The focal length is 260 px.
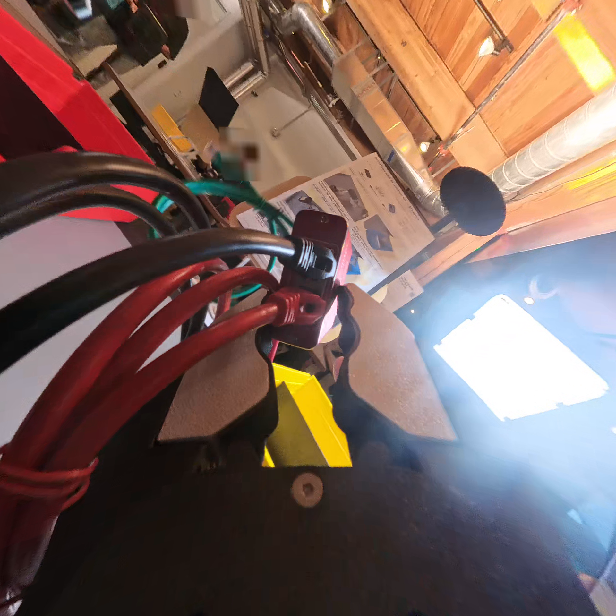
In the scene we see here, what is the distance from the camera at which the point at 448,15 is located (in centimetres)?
240.9

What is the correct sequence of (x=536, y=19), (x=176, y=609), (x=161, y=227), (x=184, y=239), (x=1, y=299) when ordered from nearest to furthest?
1. (x=176, y=609)
2. (x=184, y=239)
3. (x=161, y=227)
4. (x=1, y=299)
5. (x=536, y=19)

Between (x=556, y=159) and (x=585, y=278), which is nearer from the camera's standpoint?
(x=556, y=159)

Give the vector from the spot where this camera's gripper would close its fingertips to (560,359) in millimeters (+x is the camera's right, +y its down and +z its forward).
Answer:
(412, 92, 278)

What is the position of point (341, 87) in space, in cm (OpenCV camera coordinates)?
(39.9, -264.9, 310.8)

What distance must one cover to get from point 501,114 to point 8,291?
366.6 centimetres

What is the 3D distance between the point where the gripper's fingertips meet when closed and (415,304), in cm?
311.6

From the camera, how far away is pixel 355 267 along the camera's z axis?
57.7 centimetres

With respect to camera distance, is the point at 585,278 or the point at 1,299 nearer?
the point at 1,299

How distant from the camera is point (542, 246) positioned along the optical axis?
2.181 meters

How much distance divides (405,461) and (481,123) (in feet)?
12.352

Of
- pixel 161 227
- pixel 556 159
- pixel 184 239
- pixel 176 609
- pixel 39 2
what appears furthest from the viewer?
pixel 39 2

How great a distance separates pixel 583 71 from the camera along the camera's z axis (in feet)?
5.261

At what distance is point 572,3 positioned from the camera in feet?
4.408

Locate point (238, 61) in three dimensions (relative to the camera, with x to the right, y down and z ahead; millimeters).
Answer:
(-1200, -4254, 4465)

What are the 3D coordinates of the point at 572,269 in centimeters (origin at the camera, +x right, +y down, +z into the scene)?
(279.1, -40.1, 272.6)

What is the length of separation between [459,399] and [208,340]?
0.233ft

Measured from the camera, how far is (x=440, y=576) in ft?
0.130

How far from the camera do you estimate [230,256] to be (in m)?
0.070

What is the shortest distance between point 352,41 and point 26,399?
17.365 feet

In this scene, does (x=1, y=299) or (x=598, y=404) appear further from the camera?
(x=598, y=404)

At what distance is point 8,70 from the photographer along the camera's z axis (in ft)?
0.865

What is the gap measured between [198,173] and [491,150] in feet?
9.726

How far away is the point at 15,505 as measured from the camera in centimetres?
5.2

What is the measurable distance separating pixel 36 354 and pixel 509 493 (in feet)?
0.939

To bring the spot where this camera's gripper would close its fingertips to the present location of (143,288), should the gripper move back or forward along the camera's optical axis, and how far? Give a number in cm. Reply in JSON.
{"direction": "back", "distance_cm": 7.7}

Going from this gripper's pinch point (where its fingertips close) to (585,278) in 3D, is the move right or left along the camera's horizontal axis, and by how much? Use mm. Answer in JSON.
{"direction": "right", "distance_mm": 2840}
